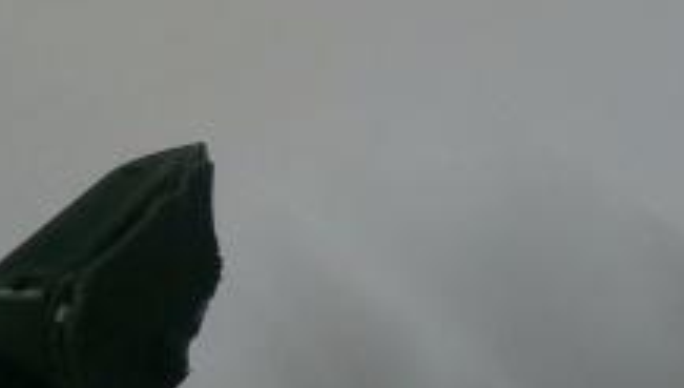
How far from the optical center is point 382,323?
0.153 meters

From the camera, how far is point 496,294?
0.152m

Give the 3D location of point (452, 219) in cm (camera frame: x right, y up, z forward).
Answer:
(2.7, -0.6, 16.7)

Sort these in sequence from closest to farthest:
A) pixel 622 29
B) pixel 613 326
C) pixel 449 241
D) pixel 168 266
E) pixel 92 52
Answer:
pixel 168 266 → pixel 613 326 → pixel 449 241 → pixel 622 29 → pixel 92 52

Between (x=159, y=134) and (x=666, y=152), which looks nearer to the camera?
(x=666, y=152)

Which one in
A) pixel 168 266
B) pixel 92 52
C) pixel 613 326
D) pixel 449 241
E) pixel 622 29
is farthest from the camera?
pixel 92 52

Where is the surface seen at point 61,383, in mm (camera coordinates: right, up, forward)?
(-25, -17, 66)

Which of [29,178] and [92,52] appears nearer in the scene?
[29,178]

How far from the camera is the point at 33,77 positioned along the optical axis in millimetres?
236

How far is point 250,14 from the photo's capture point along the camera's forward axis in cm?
23.9

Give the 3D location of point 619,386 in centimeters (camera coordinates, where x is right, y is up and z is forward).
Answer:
(5.5, -3.8, 13.3)

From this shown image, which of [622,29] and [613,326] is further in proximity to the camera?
[622,29]

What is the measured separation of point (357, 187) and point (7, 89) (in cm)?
12.7

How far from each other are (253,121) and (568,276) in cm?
10.0

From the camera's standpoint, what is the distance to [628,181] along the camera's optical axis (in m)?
0.164

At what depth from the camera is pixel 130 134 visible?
209 mm

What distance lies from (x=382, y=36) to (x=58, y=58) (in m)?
0.110

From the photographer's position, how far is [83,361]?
6.7 centimetres

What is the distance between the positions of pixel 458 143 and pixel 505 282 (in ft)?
0.149

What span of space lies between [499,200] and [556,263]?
2.3 centimetres

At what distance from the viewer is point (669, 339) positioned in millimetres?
137

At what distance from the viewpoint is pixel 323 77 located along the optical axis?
0.210 meters

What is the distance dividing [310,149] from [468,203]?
4.8 centimetres
